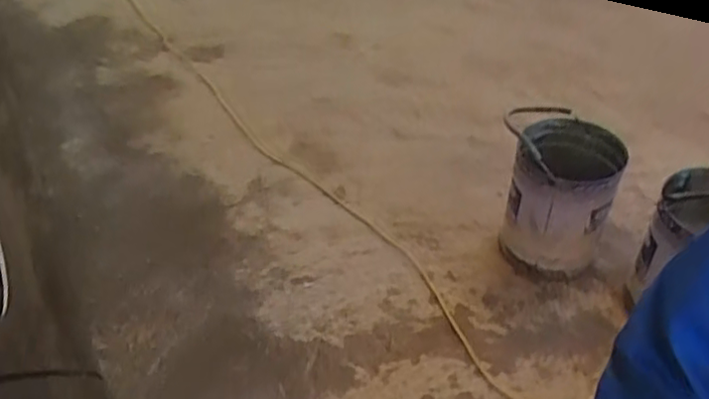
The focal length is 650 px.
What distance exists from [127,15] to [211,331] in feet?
3.635

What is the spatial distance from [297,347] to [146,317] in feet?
1.211

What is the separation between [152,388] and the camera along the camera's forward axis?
5.053 feet

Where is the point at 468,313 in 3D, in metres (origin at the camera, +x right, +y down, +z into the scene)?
(0.289, 0.289, 1.652)

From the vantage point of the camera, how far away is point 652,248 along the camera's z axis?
154.5 centimetres

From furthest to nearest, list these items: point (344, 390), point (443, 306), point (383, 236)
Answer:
1. point (383, 236)
2. point (443, 306)
3. point (344, 390)

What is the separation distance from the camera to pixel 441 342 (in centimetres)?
157.0

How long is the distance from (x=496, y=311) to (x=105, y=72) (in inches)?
59.63

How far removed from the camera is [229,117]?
191.6 centimetres

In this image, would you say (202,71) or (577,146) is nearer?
(577,146)

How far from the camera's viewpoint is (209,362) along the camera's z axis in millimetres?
1589

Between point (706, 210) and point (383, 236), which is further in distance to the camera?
point (383, 236)

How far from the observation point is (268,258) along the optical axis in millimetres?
1720

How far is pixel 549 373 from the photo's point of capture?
151.5 centimetres

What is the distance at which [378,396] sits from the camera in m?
1.479

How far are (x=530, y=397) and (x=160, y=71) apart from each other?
147.1cm

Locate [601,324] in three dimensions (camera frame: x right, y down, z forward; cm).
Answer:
(62.0, 31.3, 163.5)

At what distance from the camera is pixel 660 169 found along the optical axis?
7.216 feet

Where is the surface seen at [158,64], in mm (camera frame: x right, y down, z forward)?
(-639, -442, 2120)

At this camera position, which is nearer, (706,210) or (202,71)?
(706,210)

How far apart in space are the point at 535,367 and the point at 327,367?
491 mm

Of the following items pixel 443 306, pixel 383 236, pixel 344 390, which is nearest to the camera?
pixel 344 390

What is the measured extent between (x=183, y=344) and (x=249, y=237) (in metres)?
0.346
